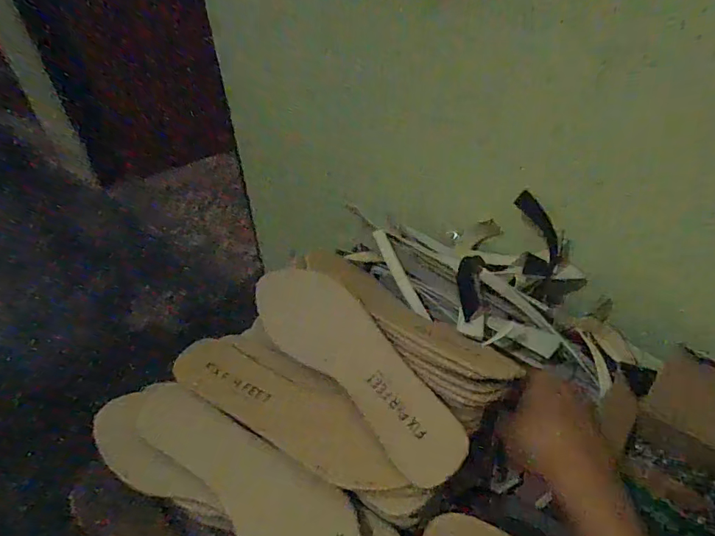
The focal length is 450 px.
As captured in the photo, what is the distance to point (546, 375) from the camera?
1.340 ft

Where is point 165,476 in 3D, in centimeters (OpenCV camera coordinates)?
(-13.3, 14.5, 31.0)

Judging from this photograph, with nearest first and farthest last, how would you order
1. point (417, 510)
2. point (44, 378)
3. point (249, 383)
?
point (44, 378) → point (417, 510) → point (249, 383)

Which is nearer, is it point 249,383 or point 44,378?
point 44,378

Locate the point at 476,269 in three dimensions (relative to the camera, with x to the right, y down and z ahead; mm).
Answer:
(119, 1, 441)

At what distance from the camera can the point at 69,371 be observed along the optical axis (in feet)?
0.60

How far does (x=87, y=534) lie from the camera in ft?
0.73

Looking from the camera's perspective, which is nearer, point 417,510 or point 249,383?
point 417,510

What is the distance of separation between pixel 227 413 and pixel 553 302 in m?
0.32

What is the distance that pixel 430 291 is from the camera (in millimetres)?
450

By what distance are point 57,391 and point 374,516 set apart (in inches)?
8.32

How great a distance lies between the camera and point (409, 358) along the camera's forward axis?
1.135ft

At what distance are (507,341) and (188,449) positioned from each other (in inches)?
11.33

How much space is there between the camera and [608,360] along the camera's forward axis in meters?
0.41

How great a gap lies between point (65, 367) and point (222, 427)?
18.8cm

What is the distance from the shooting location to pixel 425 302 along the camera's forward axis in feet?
1.46

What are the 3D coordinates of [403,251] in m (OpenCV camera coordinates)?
(0.049, -0.018, 0.478)

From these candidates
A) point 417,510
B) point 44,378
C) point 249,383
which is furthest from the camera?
point 249,383

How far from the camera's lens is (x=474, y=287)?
0.43 metres

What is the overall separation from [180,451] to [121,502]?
0.08 m

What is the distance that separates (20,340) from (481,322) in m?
0.35

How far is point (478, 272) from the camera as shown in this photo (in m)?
0.44
